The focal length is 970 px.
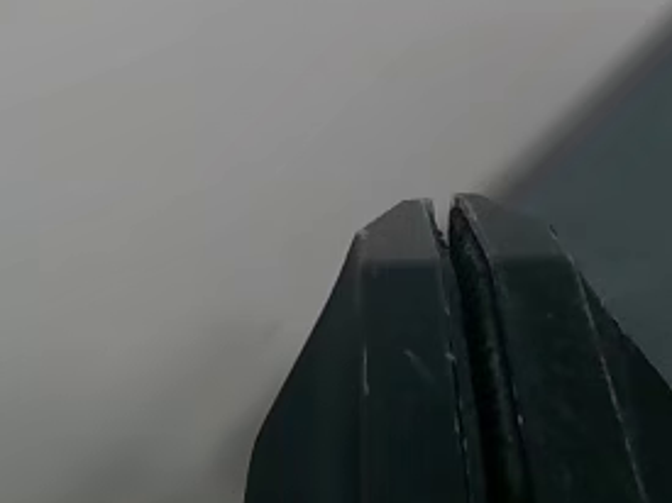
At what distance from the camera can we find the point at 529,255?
0.08m

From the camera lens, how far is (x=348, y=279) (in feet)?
0.26

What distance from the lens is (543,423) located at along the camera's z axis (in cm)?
6.3

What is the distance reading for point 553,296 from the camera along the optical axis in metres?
0.07

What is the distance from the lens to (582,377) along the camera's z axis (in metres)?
0.07

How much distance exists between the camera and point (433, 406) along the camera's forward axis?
6.6cm

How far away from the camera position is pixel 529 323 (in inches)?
2.78
